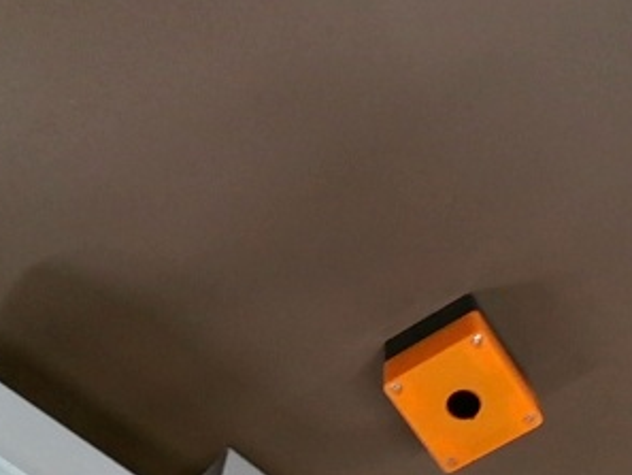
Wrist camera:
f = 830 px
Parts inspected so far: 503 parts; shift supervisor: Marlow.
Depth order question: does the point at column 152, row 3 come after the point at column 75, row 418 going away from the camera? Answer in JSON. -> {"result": false}
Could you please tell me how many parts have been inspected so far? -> 503 parts
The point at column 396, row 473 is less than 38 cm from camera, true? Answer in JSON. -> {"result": false}
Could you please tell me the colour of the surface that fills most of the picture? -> The surface is brown.
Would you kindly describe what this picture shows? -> A small orange and black box with a round hole in its face sits on a plain brown surface, with parts of pale grey objects visible at the lower left edge.
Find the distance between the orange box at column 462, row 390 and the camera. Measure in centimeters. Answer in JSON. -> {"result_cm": 52.0}
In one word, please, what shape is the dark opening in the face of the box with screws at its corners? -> Round
